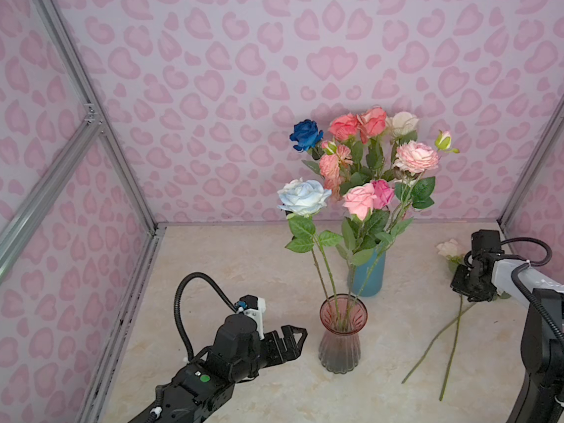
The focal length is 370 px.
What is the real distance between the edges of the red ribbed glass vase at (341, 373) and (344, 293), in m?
0.20
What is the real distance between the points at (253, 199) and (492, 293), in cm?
74.6
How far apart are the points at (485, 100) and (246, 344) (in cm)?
85.2
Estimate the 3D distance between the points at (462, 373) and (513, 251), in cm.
52.4
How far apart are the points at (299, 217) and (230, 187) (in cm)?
58.0
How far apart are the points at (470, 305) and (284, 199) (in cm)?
64.9
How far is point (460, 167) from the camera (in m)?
1.12
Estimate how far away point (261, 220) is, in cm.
126.3
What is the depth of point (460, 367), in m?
0.92
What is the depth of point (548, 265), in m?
1.06
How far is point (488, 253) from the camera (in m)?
0.77
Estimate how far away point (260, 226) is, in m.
1.24
